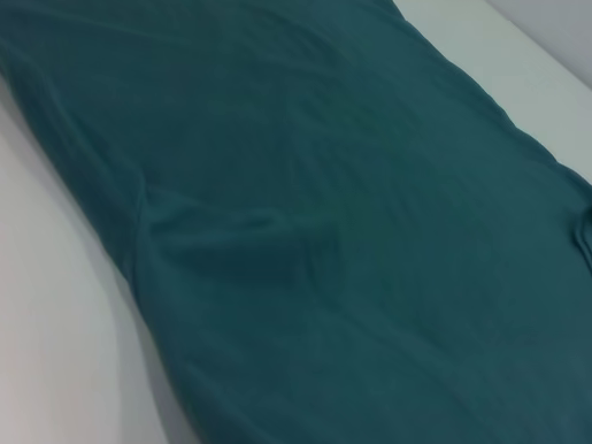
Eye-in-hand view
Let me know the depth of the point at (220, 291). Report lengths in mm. The camera is 300 mm from the point at (220, 291).
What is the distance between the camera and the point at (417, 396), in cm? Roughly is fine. The camera is 31 cm from the point at (417, 396).
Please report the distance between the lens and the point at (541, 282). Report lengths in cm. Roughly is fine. It's roughly 45 cm from the lens.
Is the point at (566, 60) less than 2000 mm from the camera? Yes.
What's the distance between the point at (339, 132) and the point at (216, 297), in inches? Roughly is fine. They're about 9 in apart.
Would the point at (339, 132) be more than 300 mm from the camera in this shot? Yes.
